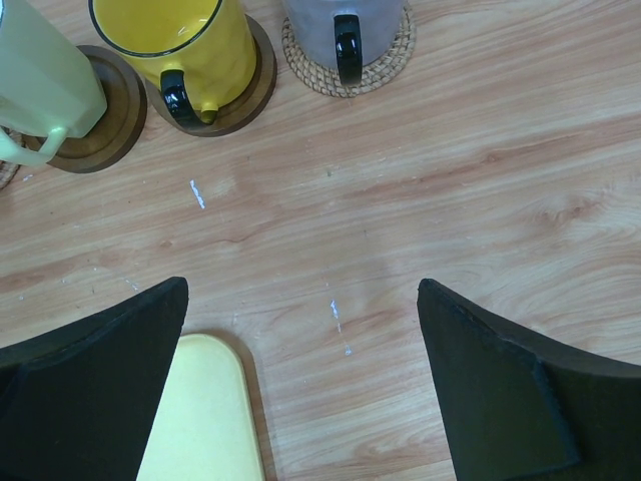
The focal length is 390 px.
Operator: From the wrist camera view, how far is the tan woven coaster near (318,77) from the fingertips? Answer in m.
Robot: 0.22 m
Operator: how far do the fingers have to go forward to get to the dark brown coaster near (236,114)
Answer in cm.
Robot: 19 cm
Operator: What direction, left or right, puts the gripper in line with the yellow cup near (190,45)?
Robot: left
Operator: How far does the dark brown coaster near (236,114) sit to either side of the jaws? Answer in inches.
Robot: left: 2 in
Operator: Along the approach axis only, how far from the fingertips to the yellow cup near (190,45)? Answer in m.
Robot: 0.15 m
